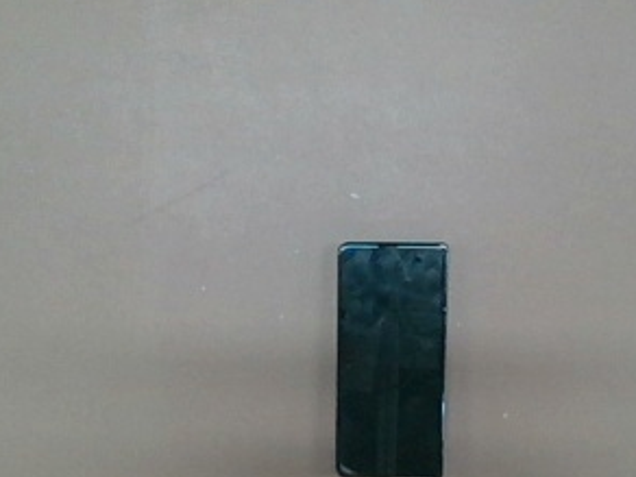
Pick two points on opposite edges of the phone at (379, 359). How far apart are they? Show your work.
True size: about 6.8 cm
Edge pixels: (339, 359), (443, 361)
Size in pixels = sqrt((443 - 339)^2 + (361 - 359)^2) = 104 px
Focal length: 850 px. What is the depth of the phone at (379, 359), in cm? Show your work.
Distance from the camera = focal length * true size / size in pixels = 850 * 6.8 / 104 = 55.6 cm
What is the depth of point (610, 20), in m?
0.542
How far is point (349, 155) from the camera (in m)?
0.552
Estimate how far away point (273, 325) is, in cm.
56.2
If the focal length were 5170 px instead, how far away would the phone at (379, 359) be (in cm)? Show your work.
Distance from the camera = focal length * true size / size in pixels = 5170 * 6.8 / 104 = 338.0 cm
